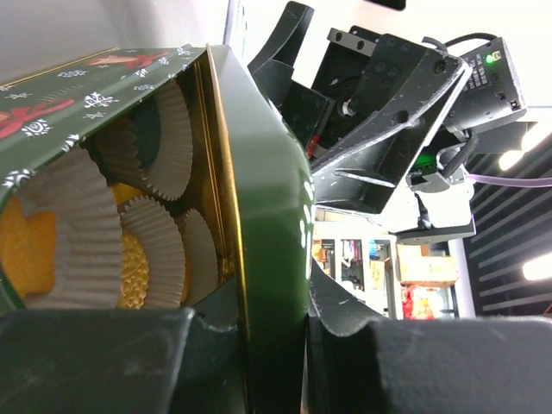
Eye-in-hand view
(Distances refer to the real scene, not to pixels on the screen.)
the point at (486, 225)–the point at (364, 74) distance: 394cm.
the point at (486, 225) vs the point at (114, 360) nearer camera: The point at (114, 360).
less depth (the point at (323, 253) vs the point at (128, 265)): The point at (128, 265).
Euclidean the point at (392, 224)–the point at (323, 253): 315cm.
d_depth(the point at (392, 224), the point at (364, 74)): 31cm.
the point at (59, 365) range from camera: 3cm.
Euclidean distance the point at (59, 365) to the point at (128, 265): 15cm.
